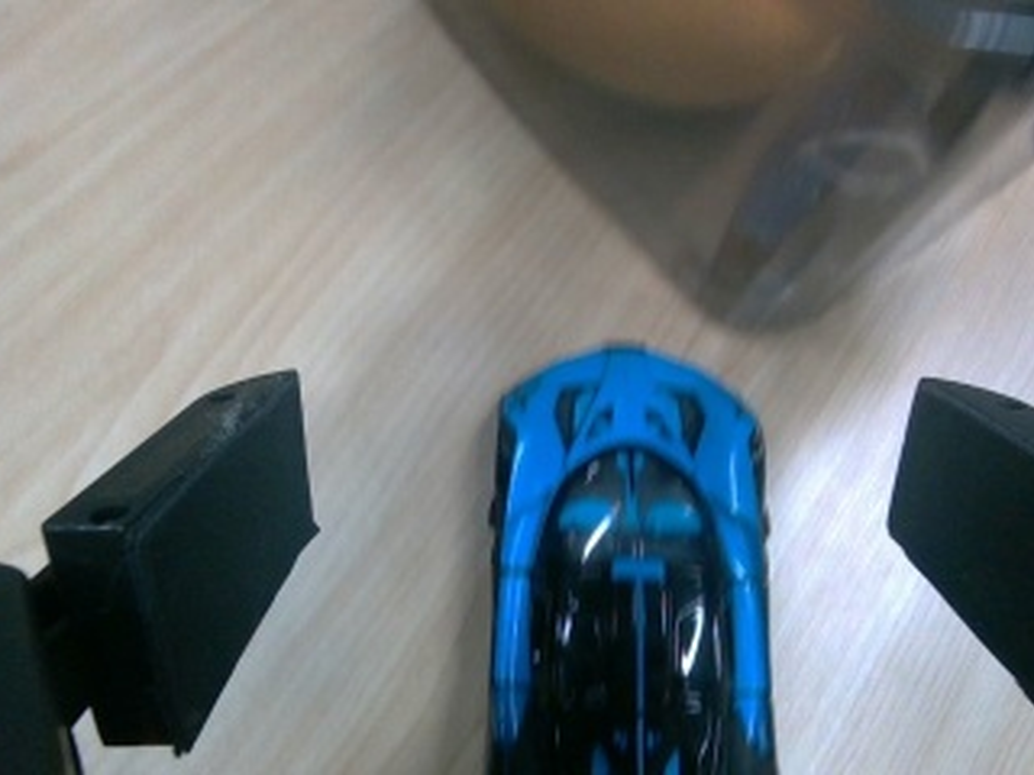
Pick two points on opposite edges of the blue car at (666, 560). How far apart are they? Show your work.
True size ≈ 6.2 cm
Opposite edges: (495, 560), (764, 560)
Apparent size = 764 - 495 = 269 px
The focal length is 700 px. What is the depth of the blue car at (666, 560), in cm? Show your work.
Depth = focal length * true size / apparent size = 700 * 6.2 / 269 = 16.1 cm
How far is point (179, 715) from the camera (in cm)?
6.9
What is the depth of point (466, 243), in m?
0.222
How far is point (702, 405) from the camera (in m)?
0.179
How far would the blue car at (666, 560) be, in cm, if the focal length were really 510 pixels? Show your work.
Depth = focal length * true size / apparent size = 510 * 6.2 / 269 = 11.8 cm
